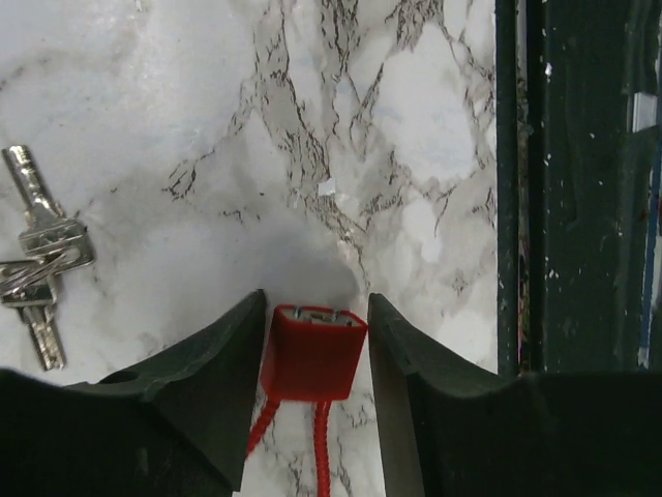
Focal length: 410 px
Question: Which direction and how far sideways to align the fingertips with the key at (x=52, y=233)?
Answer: 8.4 centimetres to the left, more or less.

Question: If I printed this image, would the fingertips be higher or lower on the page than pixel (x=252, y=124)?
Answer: The fingertips are lower in the image.

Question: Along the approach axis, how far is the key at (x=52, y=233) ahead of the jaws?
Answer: That'd be 0.7 centimetres.

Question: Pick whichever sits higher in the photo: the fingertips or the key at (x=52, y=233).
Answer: In the photo, the key at (x=52, y=233) appears higher than the fingertips.

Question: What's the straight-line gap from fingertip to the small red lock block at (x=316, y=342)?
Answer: About 1.5 centimetres from the small red lock block at (x=316, y=342).

